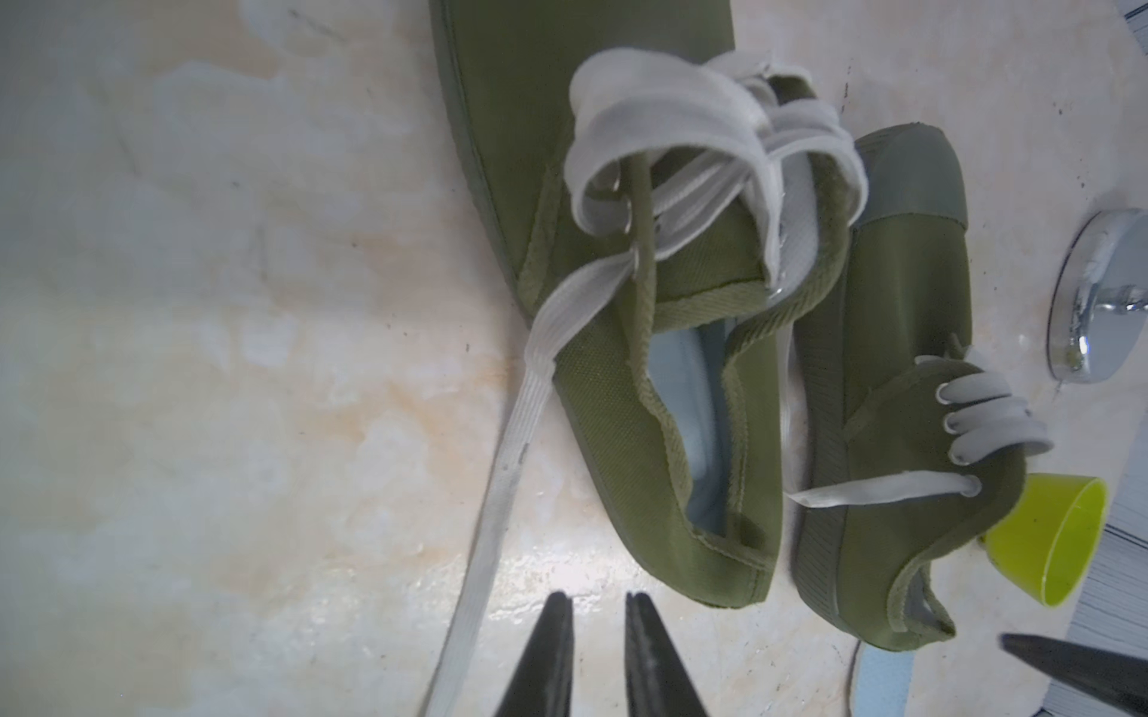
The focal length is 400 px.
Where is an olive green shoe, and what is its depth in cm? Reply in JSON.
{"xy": [922, 431], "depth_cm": 17.1}
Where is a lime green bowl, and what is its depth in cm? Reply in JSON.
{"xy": [1042, 544], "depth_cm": 31.8}
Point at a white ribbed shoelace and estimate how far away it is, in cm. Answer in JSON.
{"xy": [751, 128], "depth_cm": 8.6}
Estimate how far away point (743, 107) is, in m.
0.086
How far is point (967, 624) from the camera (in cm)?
40.3
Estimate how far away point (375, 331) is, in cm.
13.5
